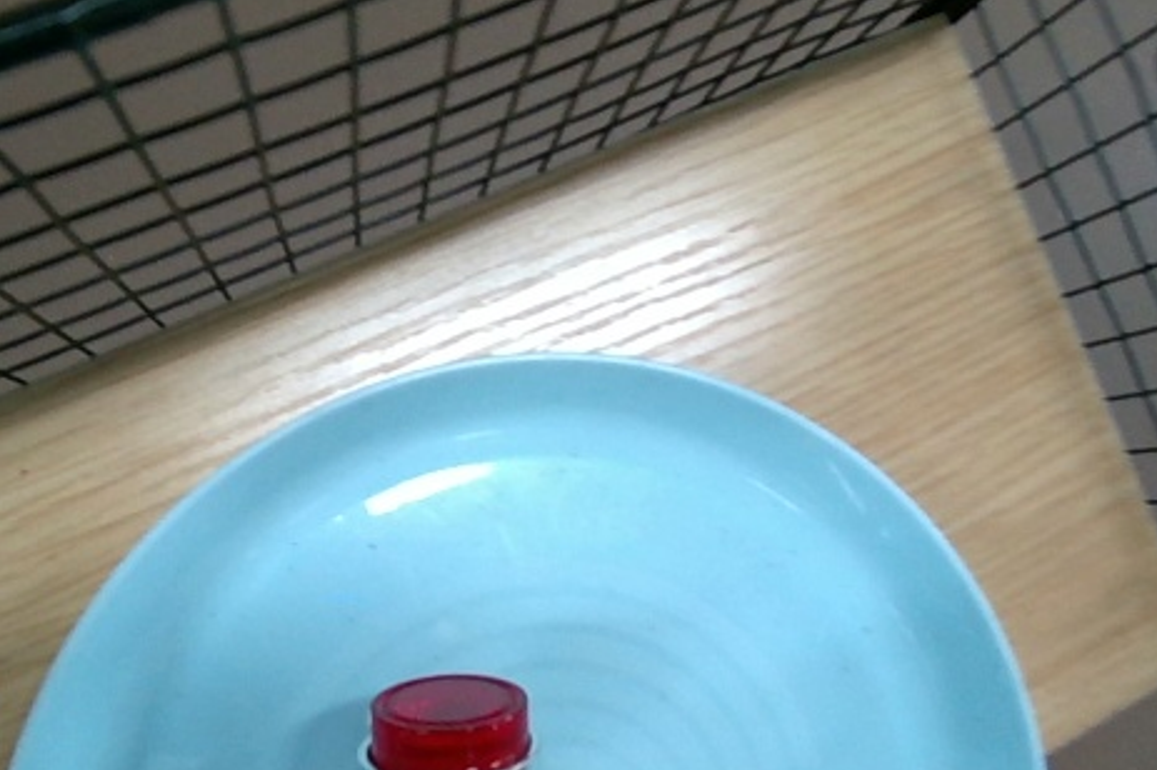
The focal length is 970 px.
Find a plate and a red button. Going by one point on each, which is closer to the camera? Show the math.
Plate: pixel (758, 658), depth ≈ 17.7 cm
Red button: pixel (443, 728), depth ≈ 13.3 cm
Comparison: 13.3 < 17.7
Answer: red button
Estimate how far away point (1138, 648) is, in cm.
19.7
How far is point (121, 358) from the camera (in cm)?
16.5
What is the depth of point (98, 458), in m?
0.163
